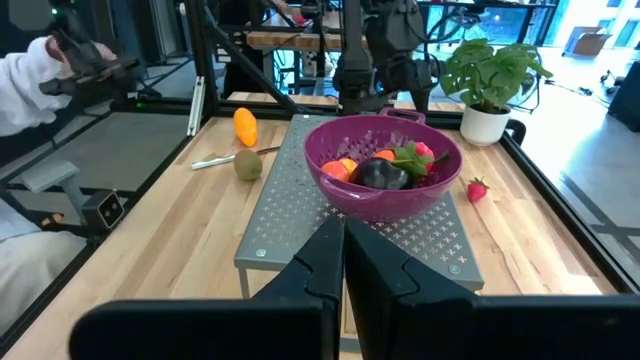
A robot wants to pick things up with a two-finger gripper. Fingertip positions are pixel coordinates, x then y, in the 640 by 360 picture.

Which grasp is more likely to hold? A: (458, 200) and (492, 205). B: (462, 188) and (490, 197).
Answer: B

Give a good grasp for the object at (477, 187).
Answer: [[457, 187], [495, 200]]

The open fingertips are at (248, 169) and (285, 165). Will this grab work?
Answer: No

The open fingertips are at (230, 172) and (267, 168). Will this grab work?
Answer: Yes

